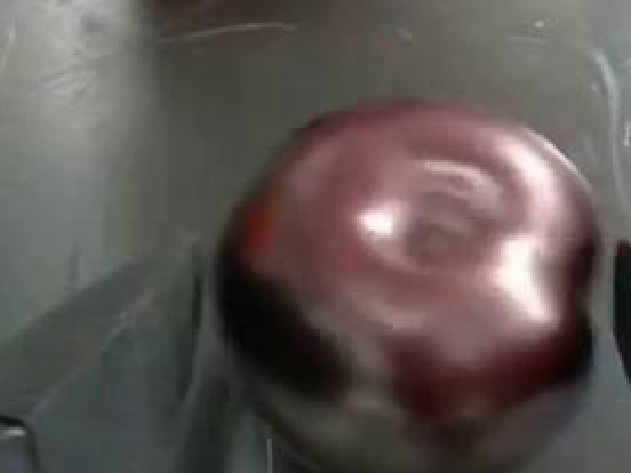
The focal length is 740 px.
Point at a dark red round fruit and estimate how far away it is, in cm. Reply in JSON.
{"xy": [405, 268], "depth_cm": 9.5}
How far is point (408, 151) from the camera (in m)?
0.10
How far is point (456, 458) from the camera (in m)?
0.10
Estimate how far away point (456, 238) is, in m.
0.10
